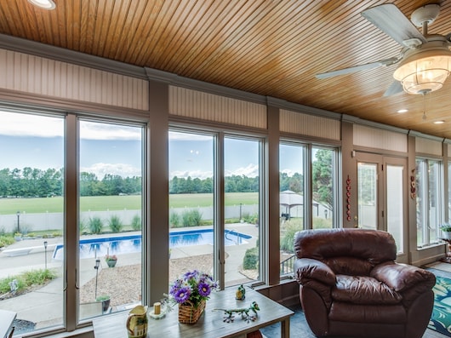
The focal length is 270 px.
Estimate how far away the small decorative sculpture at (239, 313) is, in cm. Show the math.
Opposite edges: (213, 310), (256, 302)
True size ~ 34.8 cm
Size in pixels = sqrt((256 - 213)**2 + (310 - 302)**2) = 44 px
Distance = focal length * true size / size in pixels = 270 * 34.8 / 44 = 213.5 cm
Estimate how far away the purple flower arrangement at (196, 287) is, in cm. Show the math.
Opposite edges: (169, 287), (218, 287)
True size ~ 36.6 cm
Size in pixels = 218 - 169 = 49 px
Distance = focal length * true size / size in pixels = 270 * 36.6 / 49 = 201.7 cm
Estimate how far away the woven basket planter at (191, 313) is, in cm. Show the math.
Opposite edges: (178, 306), (205, 306)
True size ~ 20.6 cm
Size in pixels = 205 - 178 = 27 px
Distance = focal length * true size / size in pixels = 270 * 20.6 / 27 = 206.0 cm
